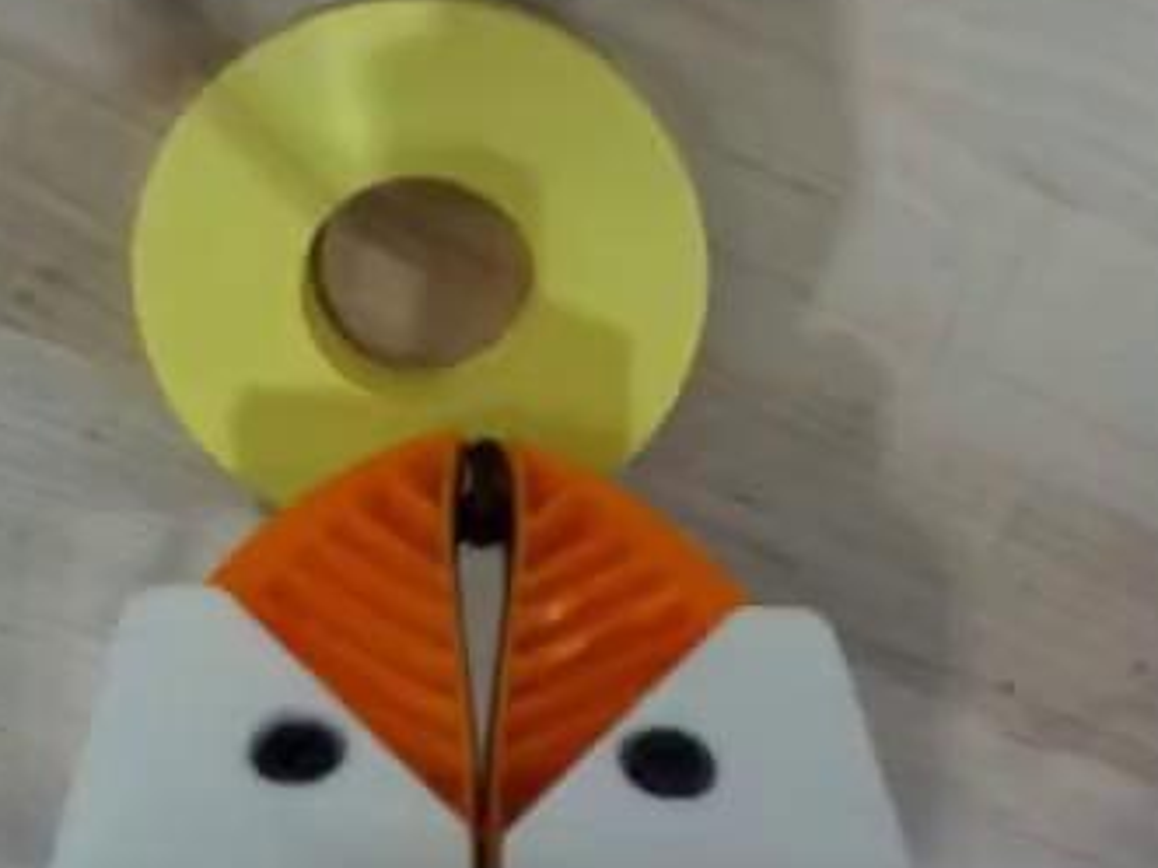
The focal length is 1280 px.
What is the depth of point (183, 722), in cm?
14.3
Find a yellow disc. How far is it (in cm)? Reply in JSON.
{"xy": [446, 89], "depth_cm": 18.5}
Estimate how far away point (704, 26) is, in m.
0.196
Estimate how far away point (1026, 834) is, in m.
0.263
